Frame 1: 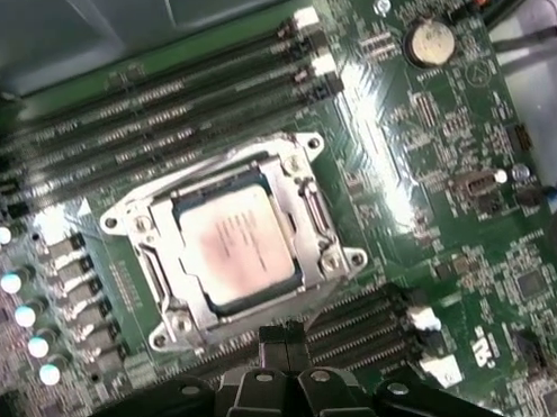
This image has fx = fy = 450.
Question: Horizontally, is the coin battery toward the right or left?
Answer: right

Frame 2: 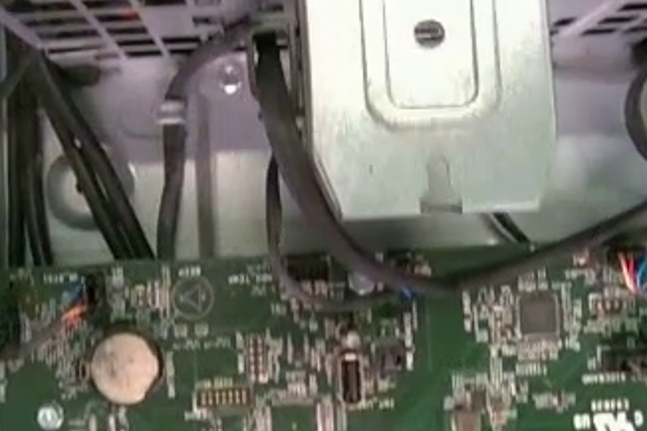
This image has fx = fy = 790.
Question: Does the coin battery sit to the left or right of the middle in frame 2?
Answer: left

